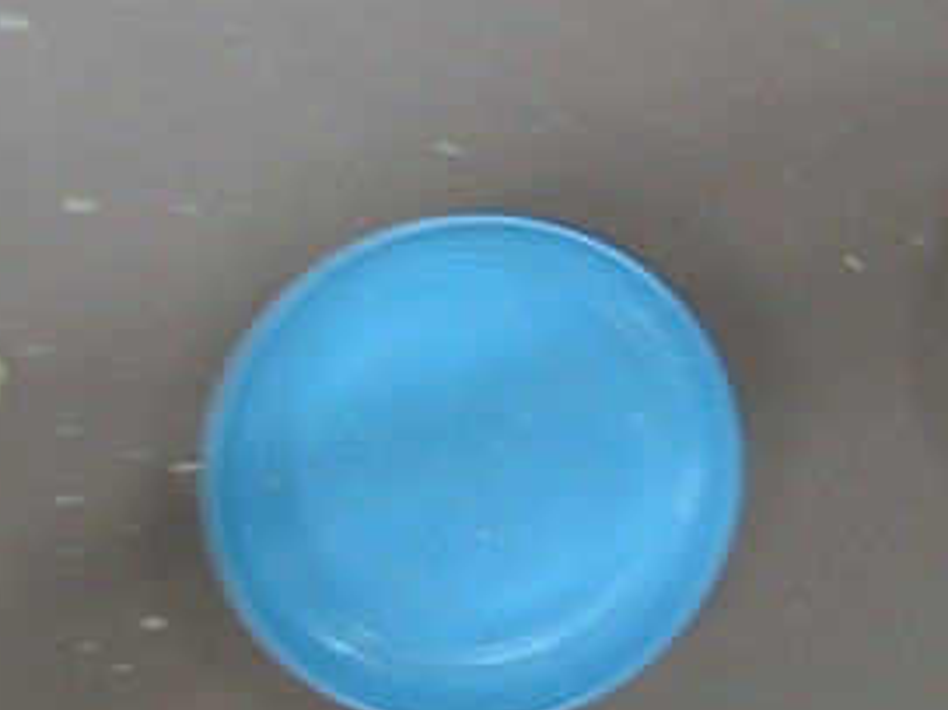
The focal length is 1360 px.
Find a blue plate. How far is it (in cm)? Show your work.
Pixel: (470, 445)
Edges: (204, 473), (739, 473)
Span in pixels = 739 - 204 = 535 px
Physical span ≈ 20.1 cm
Depth = focal length * physical span / span in pixels = 1360 * 20.1 / 535 = 51.1 cm
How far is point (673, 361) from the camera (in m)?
0.509
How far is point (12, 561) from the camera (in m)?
0.521
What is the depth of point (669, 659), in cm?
54.2
